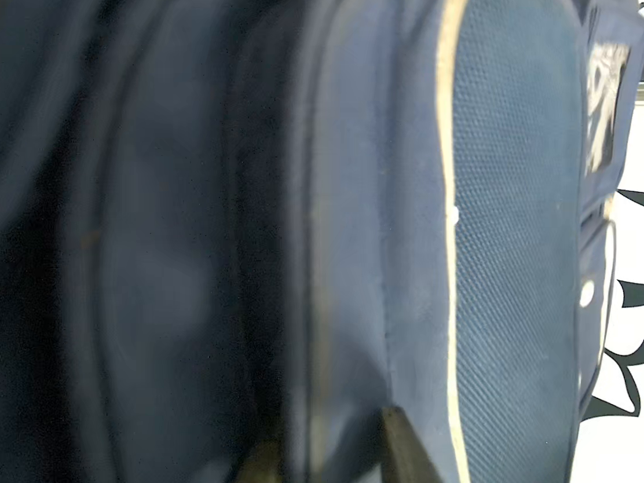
Where along the depth axis is the point at column 602, row 390, counting from the camera?
(A) 25 in
(B) 39 in
Answer:
(A) 25 in
Give the depth of the point at column 337, row 380 relative to the camera.
(A) 2 in
(B) 3 in
Answer:
(B) 3 in
Which of the two, the point at column 450, row 234 or the point at column 619, row 284, is further from the camera?
(A) the point at column 619, row 284
(B) the point at column 450, row 234
Answer:
(A) the point at column 619, row 284
